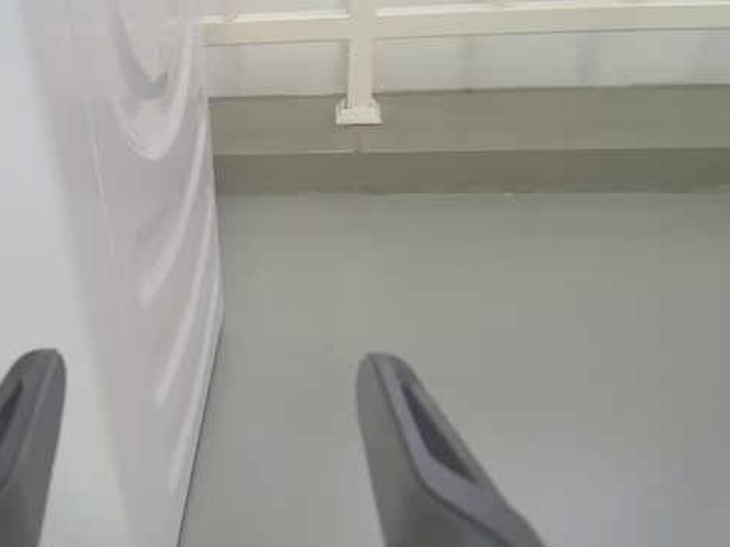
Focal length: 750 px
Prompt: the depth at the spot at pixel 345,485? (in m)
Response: About 0.711 metres.

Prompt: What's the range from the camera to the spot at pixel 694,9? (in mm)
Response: About 1252 millimetres.

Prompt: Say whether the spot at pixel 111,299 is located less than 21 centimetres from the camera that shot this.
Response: No.

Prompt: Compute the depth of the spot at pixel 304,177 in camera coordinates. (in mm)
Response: About 1227 millimetres.

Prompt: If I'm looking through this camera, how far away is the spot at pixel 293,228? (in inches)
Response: About 44.8 inches.

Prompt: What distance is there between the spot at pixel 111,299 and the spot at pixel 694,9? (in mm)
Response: About 1117 millimetres.

